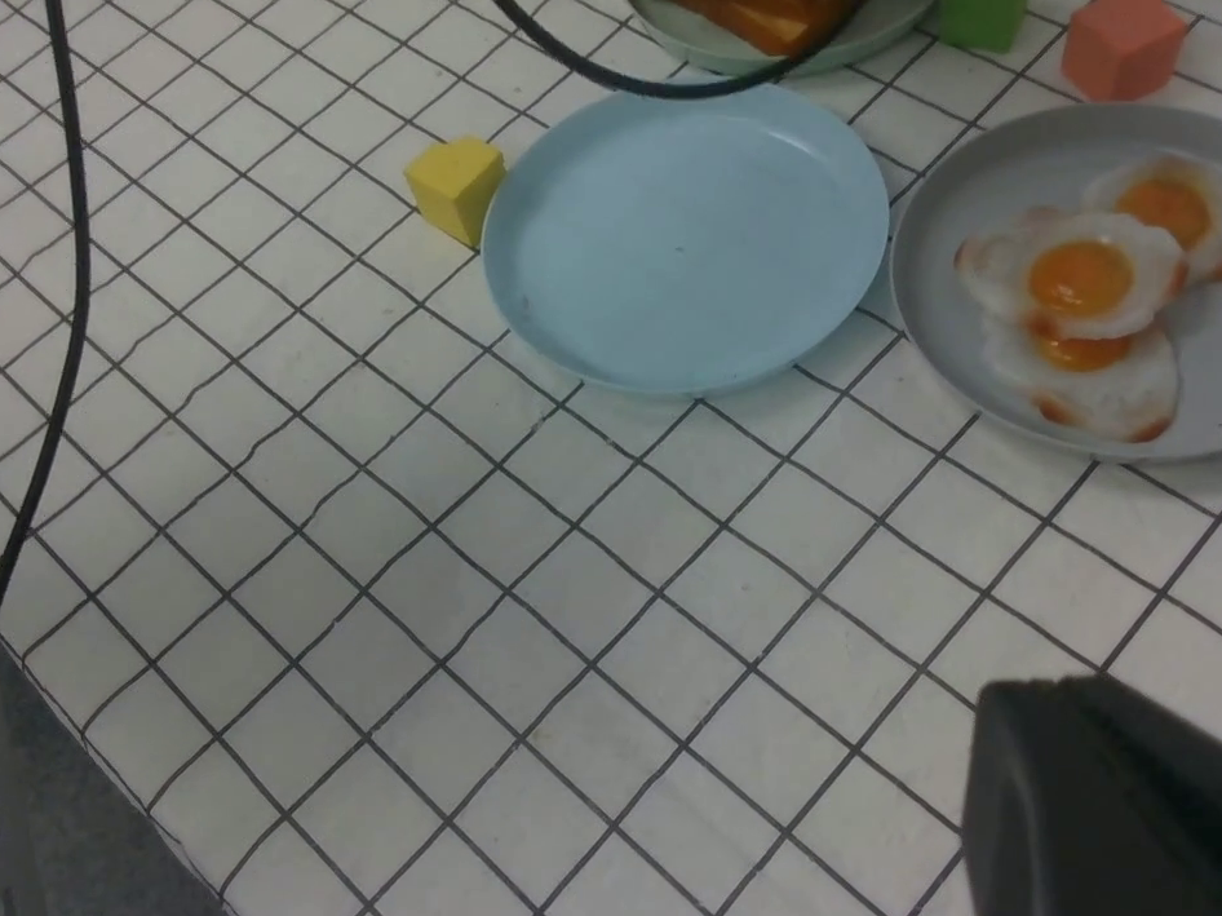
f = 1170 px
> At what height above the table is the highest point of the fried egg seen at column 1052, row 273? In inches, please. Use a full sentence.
Measured up from the table, the highest point of the fried egg seen at column 1052, row 273 is at 1.0 inches.
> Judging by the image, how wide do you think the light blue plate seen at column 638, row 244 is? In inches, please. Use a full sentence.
The true width of the light blue plate seen at column 638, row 244 is 7.3 inches.
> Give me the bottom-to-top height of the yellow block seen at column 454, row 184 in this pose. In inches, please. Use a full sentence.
In this pose, the height of the yellow block seen at column 454, row 184 is 1.4 inches.
